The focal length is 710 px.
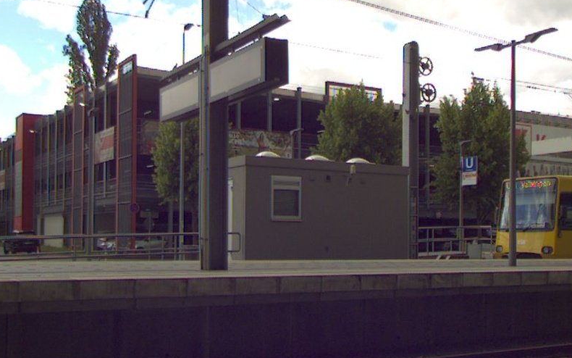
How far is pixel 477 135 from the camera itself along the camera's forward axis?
45.1 metres

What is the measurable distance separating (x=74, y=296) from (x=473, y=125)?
40.7 m

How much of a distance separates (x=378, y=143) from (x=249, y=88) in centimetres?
3125

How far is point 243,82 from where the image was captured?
9.42 meters

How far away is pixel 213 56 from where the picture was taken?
34.3ft

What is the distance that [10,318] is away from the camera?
7285 mm

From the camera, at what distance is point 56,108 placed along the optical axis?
5709 centimetres

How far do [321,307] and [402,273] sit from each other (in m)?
1.16

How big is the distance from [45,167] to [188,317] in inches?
2140

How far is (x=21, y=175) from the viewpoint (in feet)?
207

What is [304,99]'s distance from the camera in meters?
51.8

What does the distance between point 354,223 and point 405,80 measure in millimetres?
4795

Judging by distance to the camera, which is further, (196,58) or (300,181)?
(300,181)

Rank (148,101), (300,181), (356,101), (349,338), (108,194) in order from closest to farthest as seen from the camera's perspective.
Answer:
1. (349,338)
2. (300,181)
3. (356,101)
4. (108,194)
5. (148,101)

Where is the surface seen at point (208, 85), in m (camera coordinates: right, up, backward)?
(-1.10, 1.26, -10.15)

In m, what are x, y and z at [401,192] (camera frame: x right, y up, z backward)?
(3.25, -0.38, -20.34)

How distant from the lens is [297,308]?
9245mm

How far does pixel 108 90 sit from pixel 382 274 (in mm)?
43245

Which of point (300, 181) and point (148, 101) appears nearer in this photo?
point (300, 181)

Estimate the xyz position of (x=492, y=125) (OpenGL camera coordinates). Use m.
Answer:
(12.48, 3.09, -44.11)

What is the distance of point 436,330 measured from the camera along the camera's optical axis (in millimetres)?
10593

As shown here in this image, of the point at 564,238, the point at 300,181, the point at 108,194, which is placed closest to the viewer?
the point at 300,181

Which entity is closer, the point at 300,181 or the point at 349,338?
the point at 349,338
